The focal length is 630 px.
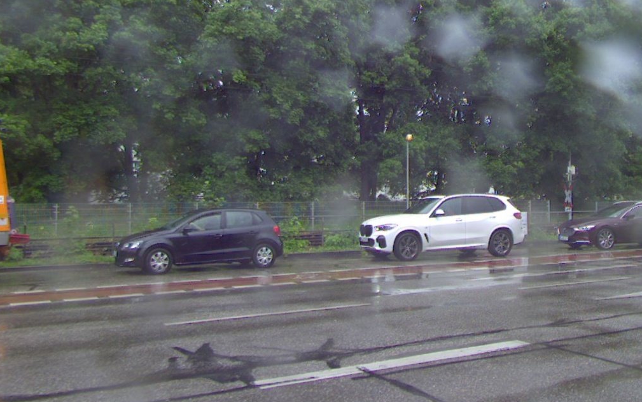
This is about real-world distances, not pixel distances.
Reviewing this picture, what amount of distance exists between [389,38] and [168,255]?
2331 cm

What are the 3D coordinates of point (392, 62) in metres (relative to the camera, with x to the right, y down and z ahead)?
(3.94, -7.30, 33.84)

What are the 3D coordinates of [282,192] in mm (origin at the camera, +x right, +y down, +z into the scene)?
(-1880, -454, 31738)

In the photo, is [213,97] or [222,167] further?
[213,97]

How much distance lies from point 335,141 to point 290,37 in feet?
19.0

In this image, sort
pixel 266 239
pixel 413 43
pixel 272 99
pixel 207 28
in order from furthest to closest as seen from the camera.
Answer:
pixel 413 43 > pixel 272 99 > pixel 207 28 > pixel 266 239

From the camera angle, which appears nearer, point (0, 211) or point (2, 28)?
point (0, 211)

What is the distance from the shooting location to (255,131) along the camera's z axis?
29748mm

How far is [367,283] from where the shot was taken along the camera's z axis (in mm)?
16938

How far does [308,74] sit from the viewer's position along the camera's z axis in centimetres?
3058

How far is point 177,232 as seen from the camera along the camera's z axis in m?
14.5

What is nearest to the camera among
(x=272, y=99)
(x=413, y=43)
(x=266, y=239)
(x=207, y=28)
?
(x=266, y=239)

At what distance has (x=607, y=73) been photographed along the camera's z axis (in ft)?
115

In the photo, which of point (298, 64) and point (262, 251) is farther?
point (298, 64)

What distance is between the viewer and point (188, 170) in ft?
100

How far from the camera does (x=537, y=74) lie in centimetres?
3467

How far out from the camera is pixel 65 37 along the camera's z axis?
25835 millimetres

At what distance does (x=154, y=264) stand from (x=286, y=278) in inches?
207

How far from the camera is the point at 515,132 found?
34.8 meters

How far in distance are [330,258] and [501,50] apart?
2365cm

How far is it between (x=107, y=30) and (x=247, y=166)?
867 centimetres

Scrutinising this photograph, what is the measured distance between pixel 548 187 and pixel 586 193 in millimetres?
2999

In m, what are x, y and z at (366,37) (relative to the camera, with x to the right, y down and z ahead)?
(2.60, -8.96, 35.37)
